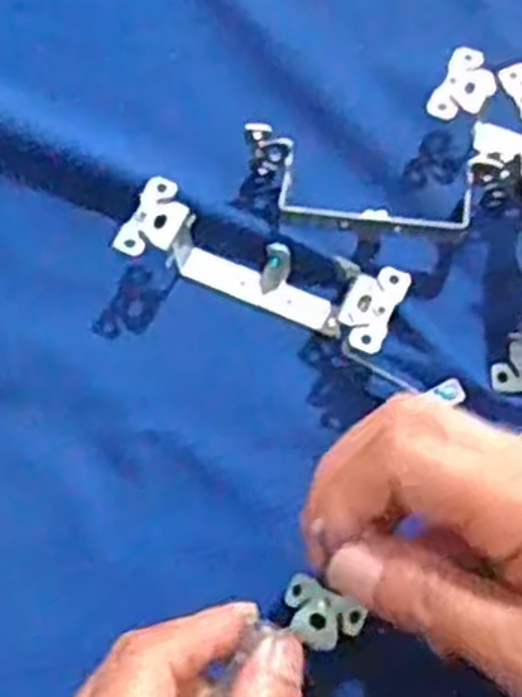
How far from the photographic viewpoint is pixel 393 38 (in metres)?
0.434

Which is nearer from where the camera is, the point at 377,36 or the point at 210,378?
the point at 210,378

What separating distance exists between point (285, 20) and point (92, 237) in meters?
0.129

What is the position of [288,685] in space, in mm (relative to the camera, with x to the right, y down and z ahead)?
(8, 98, 293)

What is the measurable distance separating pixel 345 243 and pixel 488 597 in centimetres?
16.5

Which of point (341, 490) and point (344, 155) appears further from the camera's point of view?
point (344, 155)

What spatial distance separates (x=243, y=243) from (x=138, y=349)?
5.8 cm

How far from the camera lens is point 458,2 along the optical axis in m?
0.439

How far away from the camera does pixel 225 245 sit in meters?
0.401

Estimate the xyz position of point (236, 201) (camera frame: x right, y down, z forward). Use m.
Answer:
(-0.010, -0.059, 0.406)

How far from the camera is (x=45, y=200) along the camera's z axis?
0.413 meters

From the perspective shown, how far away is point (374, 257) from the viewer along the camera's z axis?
1.297ft

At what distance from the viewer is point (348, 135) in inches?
16.38

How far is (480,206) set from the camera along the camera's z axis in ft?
1.307

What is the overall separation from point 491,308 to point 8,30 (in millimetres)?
237

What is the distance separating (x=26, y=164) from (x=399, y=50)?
16.4cm

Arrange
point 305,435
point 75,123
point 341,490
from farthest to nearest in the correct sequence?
1. point 75,123
2. point 305,435
3. point 341,490

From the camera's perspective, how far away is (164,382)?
38.9 cm

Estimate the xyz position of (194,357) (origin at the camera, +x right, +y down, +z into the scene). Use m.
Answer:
(-0.026, 0.004, 0.392)

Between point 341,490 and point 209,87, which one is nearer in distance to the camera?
point 341,490

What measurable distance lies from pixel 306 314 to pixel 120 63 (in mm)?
140

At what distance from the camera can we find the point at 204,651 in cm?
29.3

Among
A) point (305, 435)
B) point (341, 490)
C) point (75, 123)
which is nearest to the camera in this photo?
point (341, 490)
